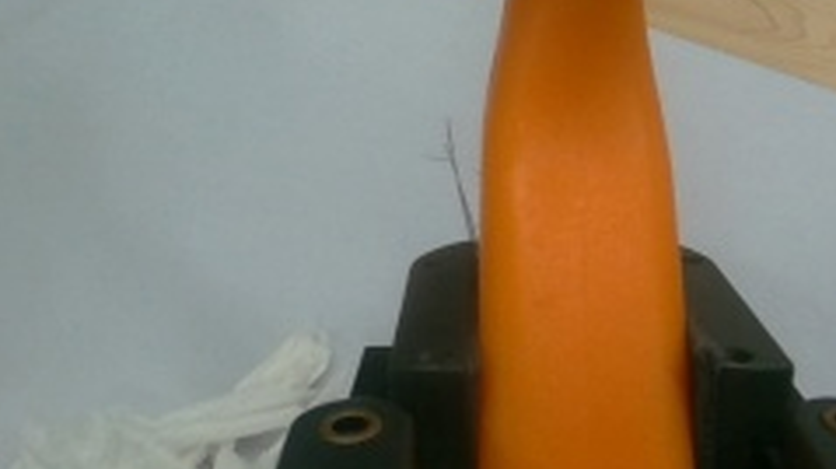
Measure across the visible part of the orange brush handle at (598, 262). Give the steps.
Physical size ≈ 2.2 cm
Edge pixels: (484, 262), (676, 262)
Size in the image = 676 − 484 = 192 px
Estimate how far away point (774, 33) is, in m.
0.32
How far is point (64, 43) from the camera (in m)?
0.33
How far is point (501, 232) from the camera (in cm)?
8.9
